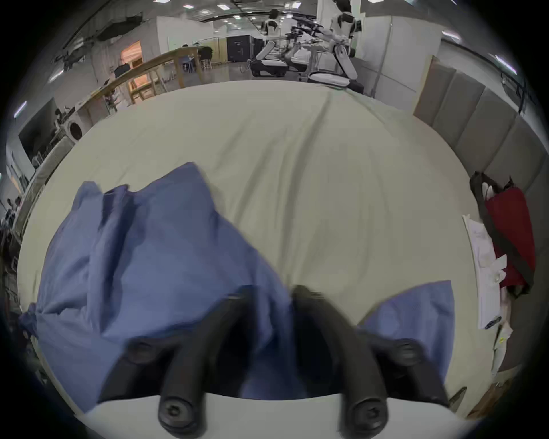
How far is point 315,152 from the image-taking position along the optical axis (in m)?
0.21

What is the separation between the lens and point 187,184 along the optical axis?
13.7 centimetres

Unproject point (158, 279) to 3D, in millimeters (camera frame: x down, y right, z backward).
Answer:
(45, -86, -96)

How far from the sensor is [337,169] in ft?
0.62

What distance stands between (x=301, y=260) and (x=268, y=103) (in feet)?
1.17

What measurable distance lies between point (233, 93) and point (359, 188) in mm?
453

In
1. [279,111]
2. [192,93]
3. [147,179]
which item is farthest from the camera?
[192,93]

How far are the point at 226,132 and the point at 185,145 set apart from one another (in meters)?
0.07

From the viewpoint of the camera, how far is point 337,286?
4.68 inches

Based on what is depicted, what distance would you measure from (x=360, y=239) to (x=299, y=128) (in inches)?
8.03

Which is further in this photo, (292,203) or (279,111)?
(279,111)

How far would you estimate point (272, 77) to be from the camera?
7.725 feet

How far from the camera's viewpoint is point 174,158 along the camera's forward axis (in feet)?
0.65

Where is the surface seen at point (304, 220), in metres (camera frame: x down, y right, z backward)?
(0.001, 0.028, -0.150)

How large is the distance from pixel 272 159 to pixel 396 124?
0.44 metres

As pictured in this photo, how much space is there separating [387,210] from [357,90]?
7.050ft

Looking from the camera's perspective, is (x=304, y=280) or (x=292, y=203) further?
(x=292, y=203)

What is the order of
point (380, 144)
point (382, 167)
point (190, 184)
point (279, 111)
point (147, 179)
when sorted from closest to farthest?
point (190, 184) → point (147, 179) → point (382, 167) → point (380, 144) → point (279, 111)

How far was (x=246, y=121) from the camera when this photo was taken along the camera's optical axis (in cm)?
25.4

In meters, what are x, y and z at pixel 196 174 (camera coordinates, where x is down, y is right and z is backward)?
(-0.045, -0.077, -0.145)

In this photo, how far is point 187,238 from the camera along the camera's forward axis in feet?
0.36

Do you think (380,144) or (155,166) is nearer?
(155,166)

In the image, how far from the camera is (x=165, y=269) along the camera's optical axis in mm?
99
